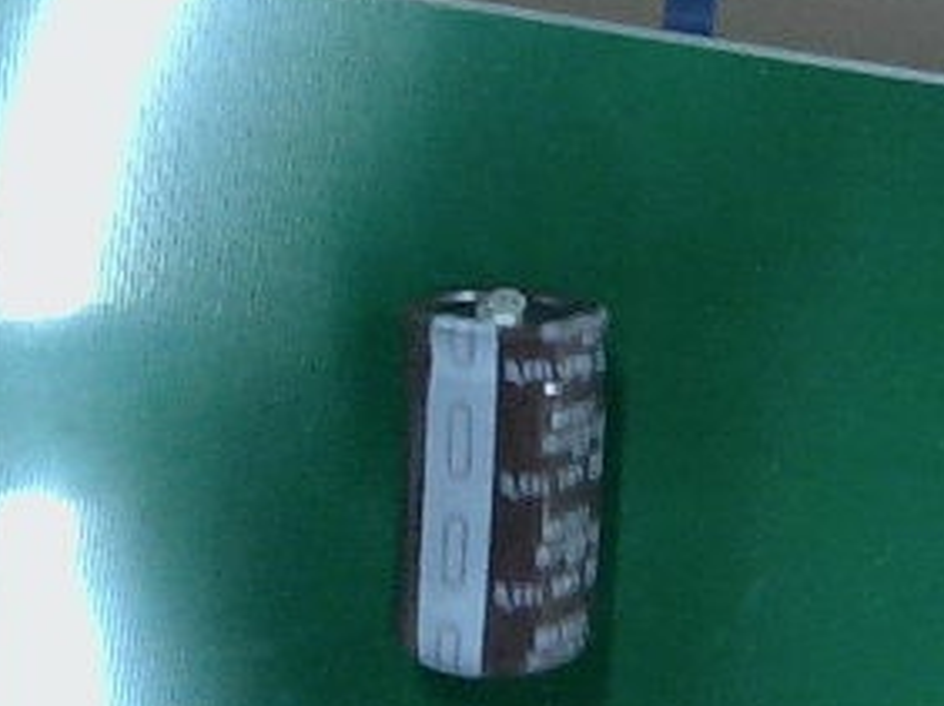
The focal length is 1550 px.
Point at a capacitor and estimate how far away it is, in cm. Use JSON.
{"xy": [503, 513], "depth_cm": 22.7}
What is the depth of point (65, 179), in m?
0.231
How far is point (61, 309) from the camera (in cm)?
23.4
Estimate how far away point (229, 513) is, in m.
0.241
